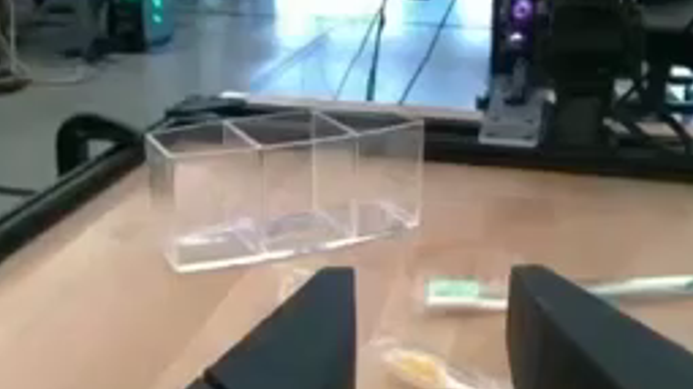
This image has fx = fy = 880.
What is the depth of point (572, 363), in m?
0.082
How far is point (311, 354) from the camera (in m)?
0.080
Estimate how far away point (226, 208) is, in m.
0.583
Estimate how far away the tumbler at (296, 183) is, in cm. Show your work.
Actual size ≈ 18.9 cm
Edges: (153, 196), (418, 173)
Size in pixels = √((418 − 153)² + (196 − 173)²) = 266 px
Depth = focal length × actual size / size in pixels = 880 × 18.9 / 266 = 62.5 cm
